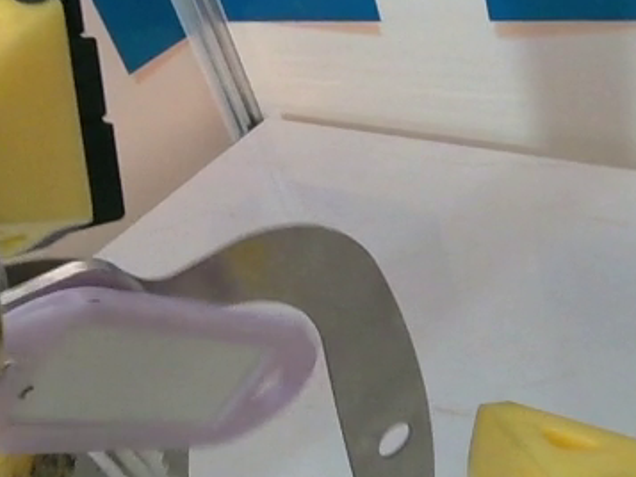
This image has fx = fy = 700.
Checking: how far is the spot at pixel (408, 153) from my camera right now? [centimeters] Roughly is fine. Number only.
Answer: 74
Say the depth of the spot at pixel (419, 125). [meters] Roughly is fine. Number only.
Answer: 0.77
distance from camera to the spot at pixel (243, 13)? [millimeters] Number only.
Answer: 843
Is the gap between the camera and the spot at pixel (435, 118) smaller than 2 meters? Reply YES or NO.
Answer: YES
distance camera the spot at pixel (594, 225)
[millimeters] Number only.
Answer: 572
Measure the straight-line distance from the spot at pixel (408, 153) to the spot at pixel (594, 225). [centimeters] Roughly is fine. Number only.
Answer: 22
